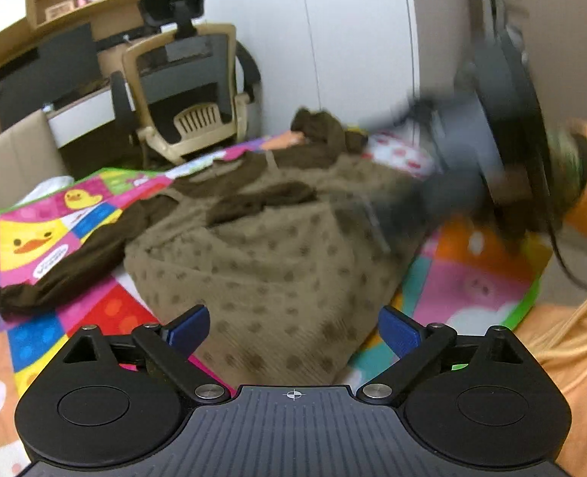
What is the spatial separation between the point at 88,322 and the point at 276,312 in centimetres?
21.8

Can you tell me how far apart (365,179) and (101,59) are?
1.841 m

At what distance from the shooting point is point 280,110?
1113mm

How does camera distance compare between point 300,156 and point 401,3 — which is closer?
point 300,156

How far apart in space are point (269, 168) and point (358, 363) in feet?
1.060

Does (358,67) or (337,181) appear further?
(358,67)

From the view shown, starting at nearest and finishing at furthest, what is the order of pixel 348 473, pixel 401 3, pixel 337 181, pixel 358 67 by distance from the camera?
pixel 348 473
pixel 337 181
pixel 401 3
pixel 358 67

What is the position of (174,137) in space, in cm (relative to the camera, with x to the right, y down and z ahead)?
(-46.9, -39.7, 100.4)

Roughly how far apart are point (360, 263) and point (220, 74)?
1.102 meters

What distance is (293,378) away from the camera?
0.172m

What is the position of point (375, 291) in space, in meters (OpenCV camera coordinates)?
(0.066, 0.043, 0.222)

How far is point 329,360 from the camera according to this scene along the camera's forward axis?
18.2 centimetres

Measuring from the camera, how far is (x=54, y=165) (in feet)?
2.973

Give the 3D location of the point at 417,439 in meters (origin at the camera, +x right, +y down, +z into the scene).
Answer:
(0.025, 0.040, 0.043)

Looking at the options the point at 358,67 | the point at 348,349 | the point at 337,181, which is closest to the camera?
the point at 348,349

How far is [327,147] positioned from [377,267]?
0.269 metres

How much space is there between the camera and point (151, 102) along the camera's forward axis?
903 mm

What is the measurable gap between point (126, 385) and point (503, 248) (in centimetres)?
32.7

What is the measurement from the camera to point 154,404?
51 mm

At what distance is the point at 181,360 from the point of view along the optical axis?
72 millimetres

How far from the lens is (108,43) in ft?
3.838

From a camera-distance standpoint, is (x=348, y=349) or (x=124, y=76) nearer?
(x=348, y=349)

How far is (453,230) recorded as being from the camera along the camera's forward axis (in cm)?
28.0
